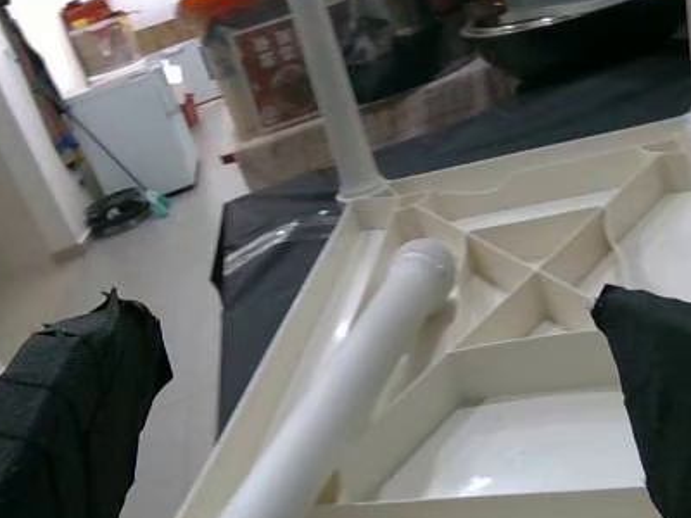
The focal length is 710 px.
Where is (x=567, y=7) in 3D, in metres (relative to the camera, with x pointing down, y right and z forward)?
(-0.347, 0.305, 0.969)

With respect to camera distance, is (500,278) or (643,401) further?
(500,278)

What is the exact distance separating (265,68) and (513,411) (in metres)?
1.028

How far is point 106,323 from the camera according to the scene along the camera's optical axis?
8.9 centimetres

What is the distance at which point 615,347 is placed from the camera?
99mm

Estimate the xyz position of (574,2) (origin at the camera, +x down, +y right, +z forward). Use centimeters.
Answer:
(-35.2, 31.4, 96.5)

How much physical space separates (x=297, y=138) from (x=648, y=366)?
4.075ft

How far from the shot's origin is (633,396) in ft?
0.315

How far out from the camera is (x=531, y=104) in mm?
916

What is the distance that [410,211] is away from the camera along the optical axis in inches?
25.29

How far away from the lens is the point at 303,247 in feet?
2.345

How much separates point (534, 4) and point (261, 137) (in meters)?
0.534

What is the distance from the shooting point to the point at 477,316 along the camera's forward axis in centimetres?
46.2

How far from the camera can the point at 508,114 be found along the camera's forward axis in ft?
2.939

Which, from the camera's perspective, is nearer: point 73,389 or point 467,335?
point 73,389

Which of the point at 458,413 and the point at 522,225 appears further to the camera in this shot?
the point at 522,225
